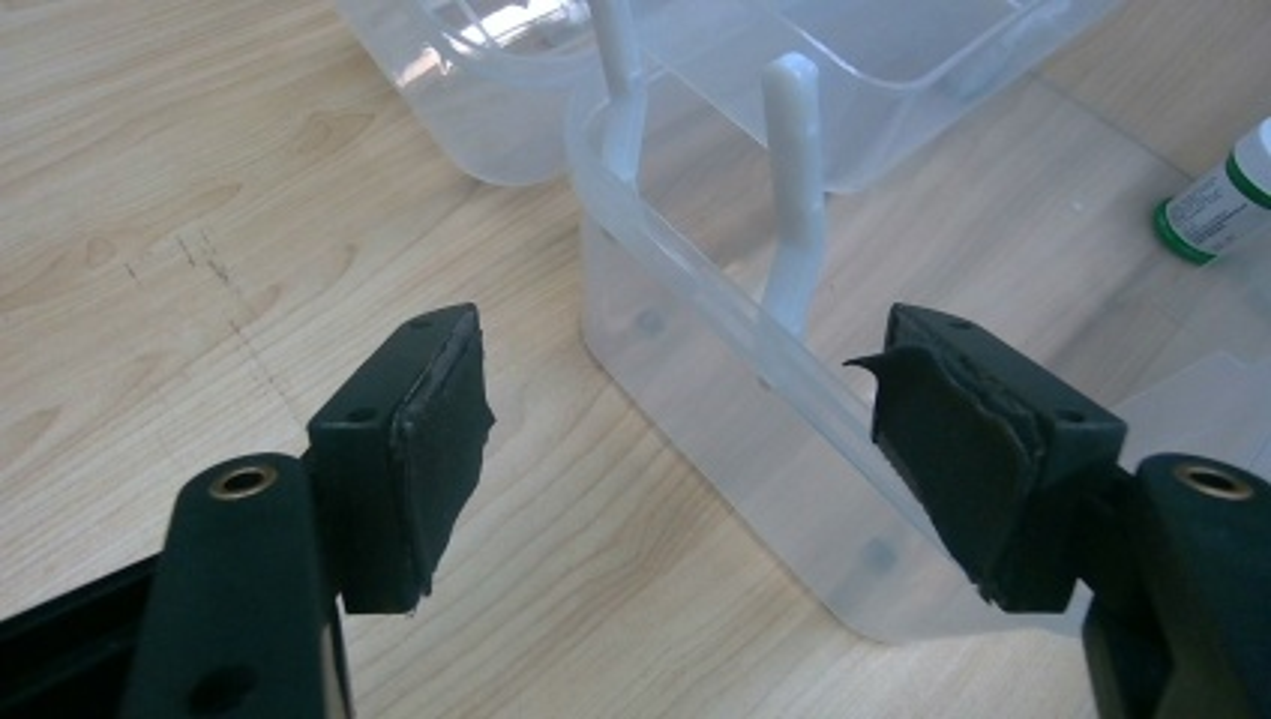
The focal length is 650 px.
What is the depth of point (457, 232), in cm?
27.7
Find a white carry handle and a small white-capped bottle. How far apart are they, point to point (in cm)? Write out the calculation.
White carry handle: at (792, 100), depth ≈ 12.0 cm
Small white-capped bottle: at (1215, 214), depth ≈ 28.6 cm
Difference in the image plane ≈ 22.9 cm
Depth difference = 28.6 - 12.0 = 16.6 cm
Distance = sqrt(difference in the image plane^2 + depth difference^2) = sqrt(22.9^2 + 16.6^2) = 28.3 cm
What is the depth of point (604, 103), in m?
0.170
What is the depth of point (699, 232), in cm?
28.7
